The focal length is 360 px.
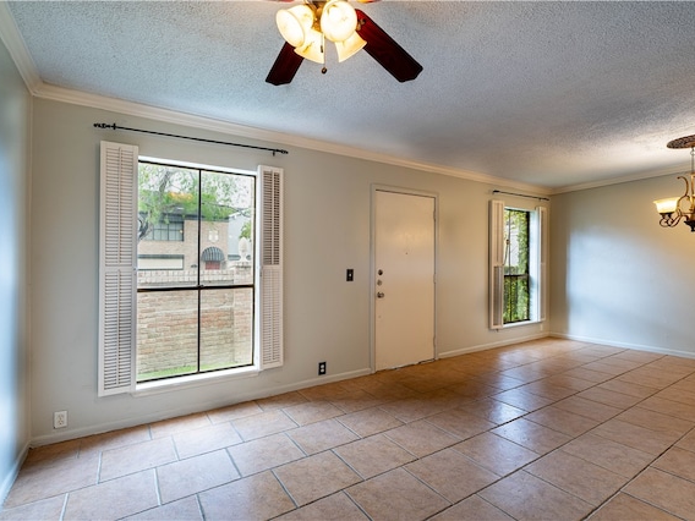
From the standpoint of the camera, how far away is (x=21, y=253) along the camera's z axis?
2363mm

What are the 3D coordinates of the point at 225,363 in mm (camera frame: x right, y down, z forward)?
(-1128, 960, 3349)

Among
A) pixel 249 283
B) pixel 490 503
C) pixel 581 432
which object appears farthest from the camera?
pixel 249 283

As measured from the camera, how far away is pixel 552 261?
6.01 metres

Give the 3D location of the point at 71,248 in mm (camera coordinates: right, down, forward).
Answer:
(-1999, -85, 2644)

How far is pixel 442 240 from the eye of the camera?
474 cm

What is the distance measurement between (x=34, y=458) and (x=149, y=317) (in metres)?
1.11

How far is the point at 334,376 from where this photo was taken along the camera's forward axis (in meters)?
3.83

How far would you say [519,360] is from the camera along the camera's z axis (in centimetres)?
462

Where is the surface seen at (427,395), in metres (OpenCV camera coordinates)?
(0.78, 1.31, 3.45)

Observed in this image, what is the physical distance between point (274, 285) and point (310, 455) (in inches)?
60.4

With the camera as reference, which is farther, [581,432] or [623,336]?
[623,336]

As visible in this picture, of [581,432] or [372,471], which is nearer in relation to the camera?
[372,471]

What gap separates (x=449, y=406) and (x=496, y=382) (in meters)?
0.92

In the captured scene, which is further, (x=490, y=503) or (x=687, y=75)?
(x=687, y=75)

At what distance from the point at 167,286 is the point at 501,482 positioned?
9.37ft

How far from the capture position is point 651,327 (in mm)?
4881

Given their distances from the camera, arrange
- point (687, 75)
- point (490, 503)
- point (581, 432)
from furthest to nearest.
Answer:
point (581, 432)
point (687, 75)
point (490, 503)

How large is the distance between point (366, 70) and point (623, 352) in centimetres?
519

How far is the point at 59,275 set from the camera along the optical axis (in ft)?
8.56

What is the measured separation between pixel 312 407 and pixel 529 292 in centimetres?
438

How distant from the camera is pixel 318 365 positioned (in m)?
3.73

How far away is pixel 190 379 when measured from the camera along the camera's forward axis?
307 cm
